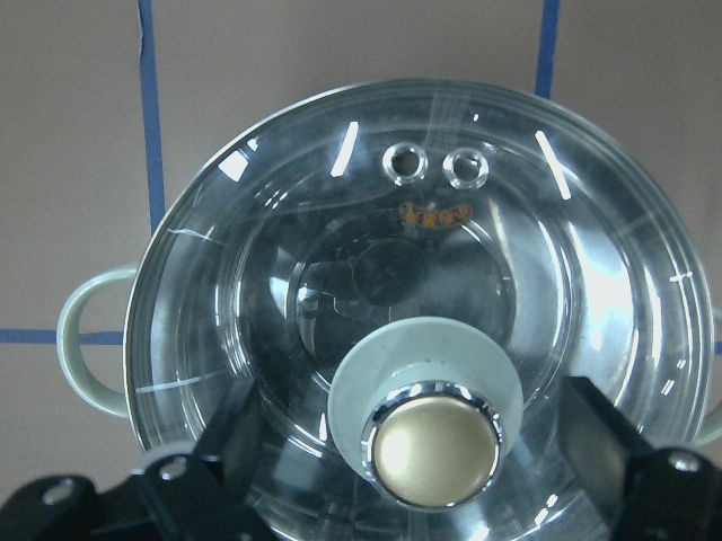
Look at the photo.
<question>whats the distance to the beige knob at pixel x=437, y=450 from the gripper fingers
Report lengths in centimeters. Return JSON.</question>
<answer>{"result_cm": 1.7}</answer>
